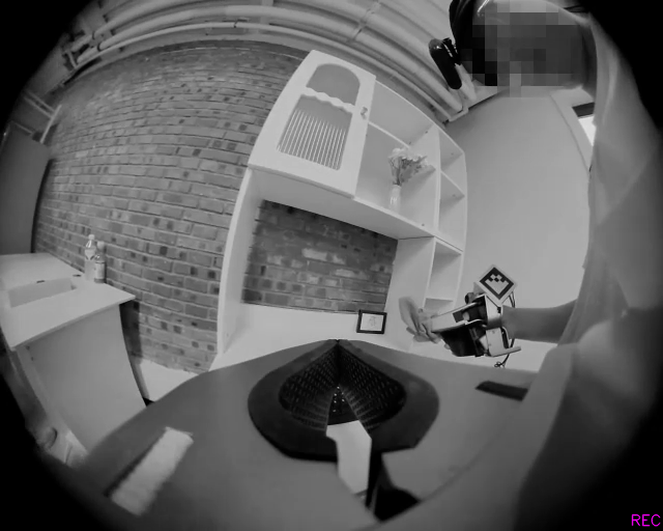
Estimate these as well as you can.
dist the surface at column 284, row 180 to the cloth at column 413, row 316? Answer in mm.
465 mm.
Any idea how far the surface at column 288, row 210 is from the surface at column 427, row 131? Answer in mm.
881 mm.
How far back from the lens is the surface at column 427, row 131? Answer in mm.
639 mm.
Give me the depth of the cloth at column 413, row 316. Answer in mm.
281 mm.
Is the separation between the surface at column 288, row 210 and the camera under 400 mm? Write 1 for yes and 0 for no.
0
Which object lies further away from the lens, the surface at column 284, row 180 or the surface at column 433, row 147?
The surface at column 433, row 147.
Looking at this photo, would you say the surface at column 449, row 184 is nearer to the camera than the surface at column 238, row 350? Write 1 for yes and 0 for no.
0
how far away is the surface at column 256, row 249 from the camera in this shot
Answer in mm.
644 mm.
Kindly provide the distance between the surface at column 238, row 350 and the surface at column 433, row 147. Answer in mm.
1184 mm.
